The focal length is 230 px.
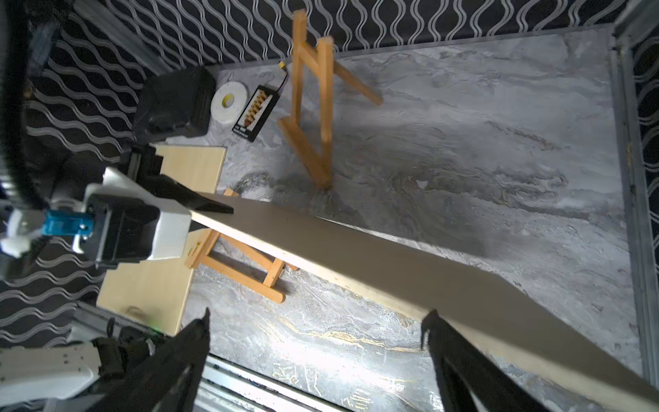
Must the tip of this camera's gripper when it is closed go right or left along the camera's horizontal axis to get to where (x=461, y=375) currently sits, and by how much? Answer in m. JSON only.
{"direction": "right", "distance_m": 0.044}

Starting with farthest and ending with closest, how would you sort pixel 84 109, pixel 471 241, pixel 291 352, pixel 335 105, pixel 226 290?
pixel 84 109 > pixel 335 105 > pixel 226 290 > pixel 291 352 > pixel 471 241

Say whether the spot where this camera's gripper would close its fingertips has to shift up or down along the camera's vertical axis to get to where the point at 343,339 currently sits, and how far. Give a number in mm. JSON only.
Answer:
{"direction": "down", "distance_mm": 191}

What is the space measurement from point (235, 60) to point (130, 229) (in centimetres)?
73.1

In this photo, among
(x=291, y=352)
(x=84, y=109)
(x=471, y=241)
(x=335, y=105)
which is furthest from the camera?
(x=84, y=109)

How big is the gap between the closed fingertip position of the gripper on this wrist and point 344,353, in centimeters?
39.7

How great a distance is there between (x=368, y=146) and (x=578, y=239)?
38.5cm

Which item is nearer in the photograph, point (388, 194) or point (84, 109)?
point (388, 194)

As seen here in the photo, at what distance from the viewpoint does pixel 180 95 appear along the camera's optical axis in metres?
0.645

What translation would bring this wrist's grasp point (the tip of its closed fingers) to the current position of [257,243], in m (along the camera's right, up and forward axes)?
(-0.048, 0.020, 0.084)

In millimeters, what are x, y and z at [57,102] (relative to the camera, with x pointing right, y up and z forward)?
(-664, 235, 583)

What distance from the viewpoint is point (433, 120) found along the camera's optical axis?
49.2 centimetres

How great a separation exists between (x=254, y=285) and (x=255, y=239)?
0.345m

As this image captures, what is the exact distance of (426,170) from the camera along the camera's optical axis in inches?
18.50

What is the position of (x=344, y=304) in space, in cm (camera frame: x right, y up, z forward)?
(5.0, -18.7, 44.9)

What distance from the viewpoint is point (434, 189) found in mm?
456

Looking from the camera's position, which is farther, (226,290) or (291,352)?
(226,290)

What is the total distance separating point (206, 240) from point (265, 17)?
1.777 ft

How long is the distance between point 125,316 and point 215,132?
0.502m

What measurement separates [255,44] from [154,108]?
1.099 feet

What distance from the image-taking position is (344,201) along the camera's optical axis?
502 mm

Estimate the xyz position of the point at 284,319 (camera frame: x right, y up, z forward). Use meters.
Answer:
(-0.072, -0.226, 0.475)

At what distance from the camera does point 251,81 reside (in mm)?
669

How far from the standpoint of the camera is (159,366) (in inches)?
2.83

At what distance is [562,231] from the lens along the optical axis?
0.385 metres

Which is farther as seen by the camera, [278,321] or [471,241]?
[278,321]

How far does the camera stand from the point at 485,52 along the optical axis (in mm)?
498
